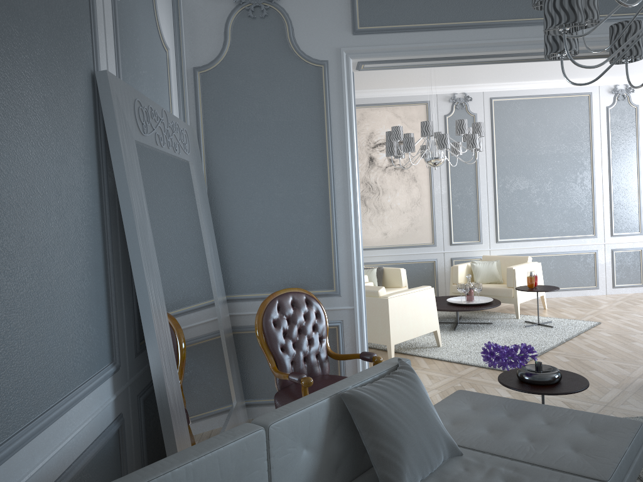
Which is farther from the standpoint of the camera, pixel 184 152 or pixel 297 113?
pixel 297 113

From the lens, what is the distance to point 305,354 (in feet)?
10.3

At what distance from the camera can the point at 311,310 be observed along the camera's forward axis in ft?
10.7

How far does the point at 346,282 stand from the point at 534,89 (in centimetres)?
488

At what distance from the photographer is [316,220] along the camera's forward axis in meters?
3.43

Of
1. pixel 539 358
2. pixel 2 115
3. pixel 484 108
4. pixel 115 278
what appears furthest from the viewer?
pixel 484 108

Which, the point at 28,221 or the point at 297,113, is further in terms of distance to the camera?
the point at 297,113

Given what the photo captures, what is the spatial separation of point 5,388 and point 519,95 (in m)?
6.91

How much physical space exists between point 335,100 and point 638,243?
552 centimetres

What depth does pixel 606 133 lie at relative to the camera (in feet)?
23.2

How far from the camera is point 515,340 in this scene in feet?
16.4

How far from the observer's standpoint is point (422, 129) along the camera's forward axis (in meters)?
5.24

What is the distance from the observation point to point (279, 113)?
11.2 feet

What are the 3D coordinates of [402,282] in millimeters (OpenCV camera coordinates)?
(930, 586, 6419)

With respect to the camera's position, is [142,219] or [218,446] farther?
[142,219]

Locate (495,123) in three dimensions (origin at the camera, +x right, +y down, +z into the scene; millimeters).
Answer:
(2204, -1358, 7043)

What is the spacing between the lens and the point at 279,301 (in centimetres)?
315

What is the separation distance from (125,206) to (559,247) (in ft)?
21.0

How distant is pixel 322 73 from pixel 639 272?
225 inches

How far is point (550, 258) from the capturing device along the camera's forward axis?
7.11 m

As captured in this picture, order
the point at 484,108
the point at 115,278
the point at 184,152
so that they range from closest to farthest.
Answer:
the point at 115,278 → the point at 184,152 → the point at 484,108

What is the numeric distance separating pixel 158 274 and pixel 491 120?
5.86 m

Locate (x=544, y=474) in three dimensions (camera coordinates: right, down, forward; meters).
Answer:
(0.73, 0.80, 1.82)
